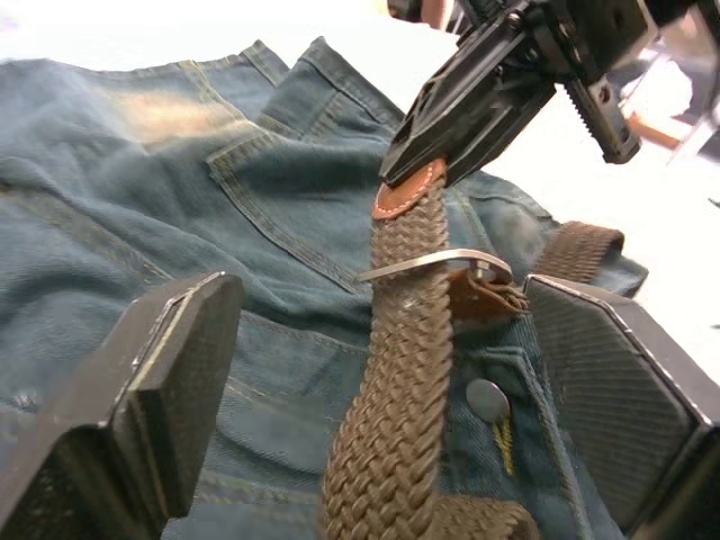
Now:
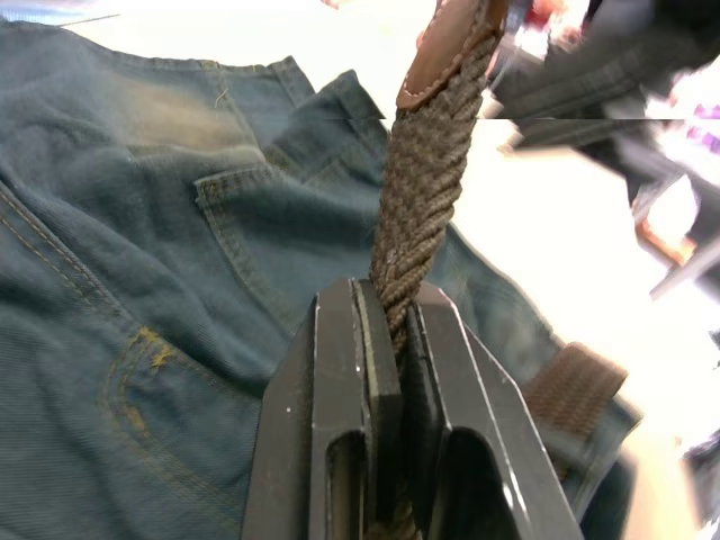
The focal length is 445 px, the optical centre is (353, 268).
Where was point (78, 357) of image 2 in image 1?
hidden
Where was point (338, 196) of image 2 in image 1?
[333, 146]
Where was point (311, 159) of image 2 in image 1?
[300, 119]
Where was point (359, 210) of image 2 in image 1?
[355, 153]
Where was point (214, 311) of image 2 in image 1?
[253, 264]
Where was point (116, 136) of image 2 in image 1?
[127, 139]
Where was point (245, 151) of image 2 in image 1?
[241, 124]
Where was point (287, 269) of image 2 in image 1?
[305, 219]
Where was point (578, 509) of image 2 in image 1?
hidden
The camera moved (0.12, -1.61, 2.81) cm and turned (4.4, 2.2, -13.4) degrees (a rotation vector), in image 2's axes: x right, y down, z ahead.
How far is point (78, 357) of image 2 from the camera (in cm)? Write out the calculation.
Same point in image 1: hidden, so can't triangulate
Depth ≈ 16.3 cm
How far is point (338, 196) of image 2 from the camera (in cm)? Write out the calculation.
Same point in image 1: (333, 146)
Lens distortion: small
Corrected for the turn = (333, 146) rotated by (-4.4, -2.2, 13.4) degrees = (341, 178)
Shift in y = 178 − 196 = -18 px
Pixels from centre = 178 − 268 = -90 px
Depth = (focal length × move down − pixels from centre × move ahead) / shift = (445 × (-1.61) − (-90) × 2.81) / (-18) = (-716.45 − (-252.9)) / (-18) = -463.55 / (-18) = 25.8 cm
